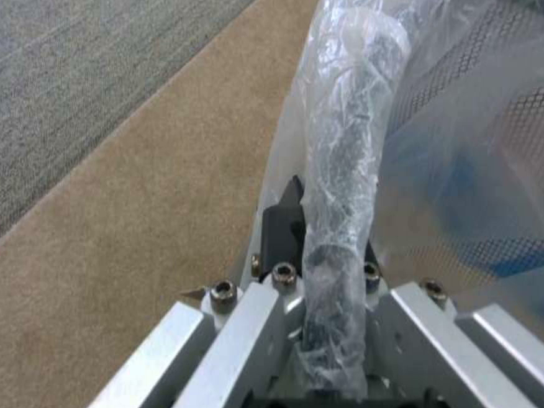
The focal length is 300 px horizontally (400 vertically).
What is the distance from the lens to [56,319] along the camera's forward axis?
0.329m

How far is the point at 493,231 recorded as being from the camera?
186 millimetres

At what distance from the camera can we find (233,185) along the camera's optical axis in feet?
1.488

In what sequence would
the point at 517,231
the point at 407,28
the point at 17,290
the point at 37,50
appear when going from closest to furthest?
the point at 407,28, the point at 517,231, the point at 17,290, the point at 37,50

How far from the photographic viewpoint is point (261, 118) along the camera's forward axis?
532 millimetres

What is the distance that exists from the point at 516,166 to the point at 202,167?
15.03 inches

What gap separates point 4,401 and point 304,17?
2.377 ft

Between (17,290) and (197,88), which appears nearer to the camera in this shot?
(17,290)

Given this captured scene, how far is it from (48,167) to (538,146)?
52.3cm

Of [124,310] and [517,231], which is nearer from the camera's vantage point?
[517,231]

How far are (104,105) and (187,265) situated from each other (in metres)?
0.263

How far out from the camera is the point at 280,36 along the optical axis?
663 mm

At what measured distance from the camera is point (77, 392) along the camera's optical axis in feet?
0.993

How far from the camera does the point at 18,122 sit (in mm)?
447

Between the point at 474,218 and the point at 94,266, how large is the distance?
0.388 m

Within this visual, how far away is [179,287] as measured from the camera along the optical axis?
37.0 centimetres

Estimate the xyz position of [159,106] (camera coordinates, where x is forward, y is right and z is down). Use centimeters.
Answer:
(50.4, -18.6, -12.2)

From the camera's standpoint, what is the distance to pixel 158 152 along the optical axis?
45.9 centimetres

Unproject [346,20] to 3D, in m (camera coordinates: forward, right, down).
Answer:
(0.115, 0.029, -0.053)

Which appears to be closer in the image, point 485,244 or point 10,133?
point 485,244

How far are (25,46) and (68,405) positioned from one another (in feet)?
1.569

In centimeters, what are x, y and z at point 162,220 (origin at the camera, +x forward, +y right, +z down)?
(40.7, -14.7, 1.6)

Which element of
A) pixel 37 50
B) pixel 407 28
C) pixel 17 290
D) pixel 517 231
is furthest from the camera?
pixel 37 50
